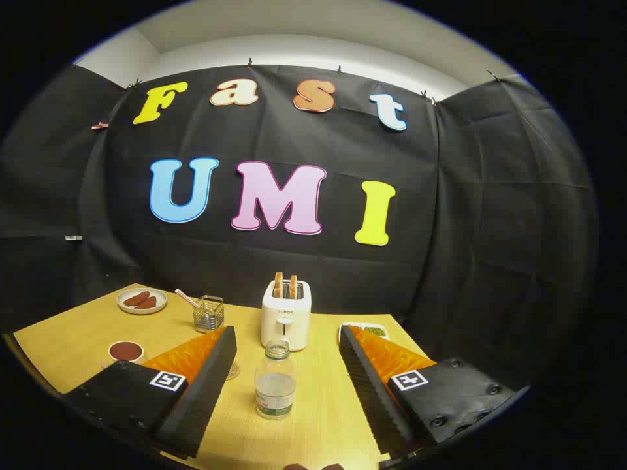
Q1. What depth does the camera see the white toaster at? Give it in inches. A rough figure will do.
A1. 18

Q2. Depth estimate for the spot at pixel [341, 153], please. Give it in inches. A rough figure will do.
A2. 33

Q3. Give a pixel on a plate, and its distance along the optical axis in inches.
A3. [142, 301], 21 in

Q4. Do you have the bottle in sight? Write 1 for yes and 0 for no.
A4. 1

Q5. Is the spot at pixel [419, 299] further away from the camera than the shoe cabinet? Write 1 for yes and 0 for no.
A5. not in this picture

